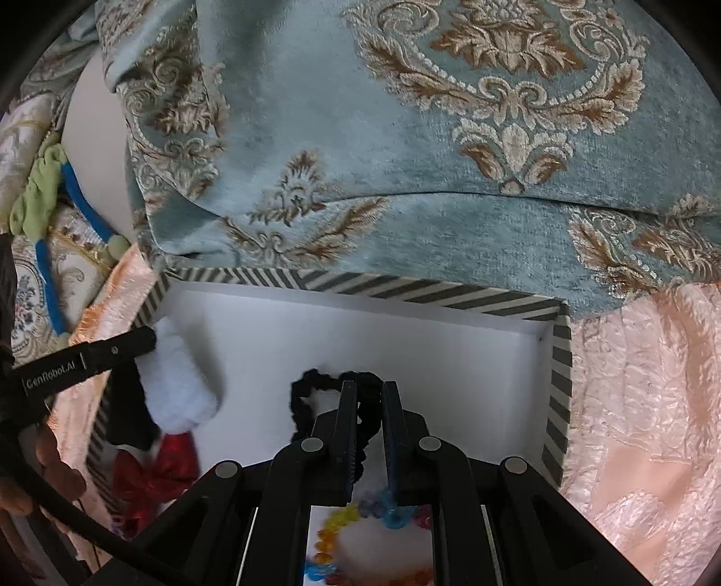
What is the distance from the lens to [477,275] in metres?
0.165

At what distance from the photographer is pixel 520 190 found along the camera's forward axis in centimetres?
15.2

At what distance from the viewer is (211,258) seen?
0.876 feet

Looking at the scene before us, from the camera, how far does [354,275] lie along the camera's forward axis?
14.6cm

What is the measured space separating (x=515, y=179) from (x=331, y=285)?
0.141 m

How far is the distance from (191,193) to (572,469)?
15.70 inches

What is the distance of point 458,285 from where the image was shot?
0.408 feet

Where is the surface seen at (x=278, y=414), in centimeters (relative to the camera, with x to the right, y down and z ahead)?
(-5.1, 5.7, 15.5)

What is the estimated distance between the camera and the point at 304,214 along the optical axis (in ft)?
0.680

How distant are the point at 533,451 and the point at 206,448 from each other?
7.73 inches

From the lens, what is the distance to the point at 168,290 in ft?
0.778

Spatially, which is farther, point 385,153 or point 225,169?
point 225,169

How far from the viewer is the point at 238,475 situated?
0.191ft

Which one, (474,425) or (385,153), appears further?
(385,153)

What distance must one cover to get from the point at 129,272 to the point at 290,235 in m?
0.366

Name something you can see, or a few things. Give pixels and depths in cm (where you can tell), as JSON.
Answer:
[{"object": "coloured bead bracelet", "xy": [355, 514]}, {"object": "pink bedspread", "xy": [639, 383]}, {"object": "black scrunchie", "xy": [315, 392], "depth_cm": 15.0}, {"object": "teal patterned blanket", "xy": [405, 135], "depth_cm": 15.7}]

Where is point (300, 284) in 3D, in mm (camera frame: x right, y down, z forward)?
(-40, -23, 171)
